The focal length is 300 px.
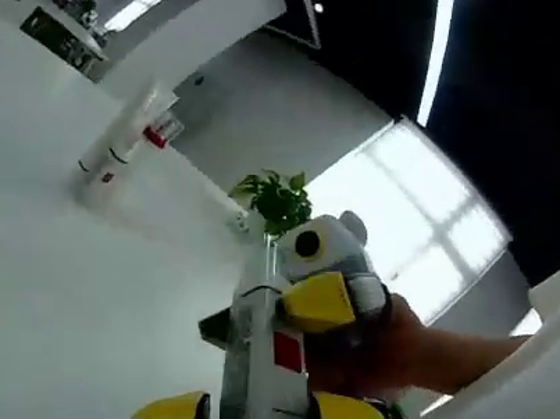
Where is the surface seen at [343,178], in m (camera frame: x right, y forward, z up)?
(0.616, 2.792, 0.312)

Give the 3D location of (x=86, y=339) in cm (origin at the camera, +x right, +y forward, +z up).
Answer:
(-16.0, 18.7, -10.2)

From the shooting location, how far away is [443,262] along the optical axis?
7.854 feet

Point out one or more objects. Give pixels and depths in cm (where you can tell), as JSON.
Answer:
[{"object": "clear bottle", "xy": [261, 380]}, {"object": "table", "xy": [47, 325], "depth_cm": 15.9}]

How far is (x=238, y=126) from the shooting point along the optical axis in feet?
10.25

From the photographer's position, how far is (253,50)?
347.0cm

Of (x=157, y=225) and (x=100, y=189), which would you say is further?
(x=157, y=225)

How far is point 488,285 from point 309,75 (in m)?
2.92

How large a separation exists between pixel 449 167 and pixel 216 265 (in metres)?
2.82

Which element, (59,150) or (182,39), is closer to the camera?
(59,150)

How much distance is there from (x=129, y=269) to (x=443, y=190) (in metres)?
2.91

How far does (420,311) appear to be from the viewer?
7.585 feet

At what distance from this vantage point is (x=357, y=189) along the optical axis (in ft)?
8.99

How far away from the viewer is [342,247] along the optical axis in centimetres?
22.8

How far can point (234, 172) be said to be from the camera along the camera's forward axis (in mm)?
2990

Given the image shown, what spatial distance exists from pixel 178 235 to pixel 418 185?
2.62 meters

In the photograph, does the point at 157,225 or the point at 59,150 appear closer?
the point at 59,150

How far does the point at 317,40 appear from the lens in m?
3.07
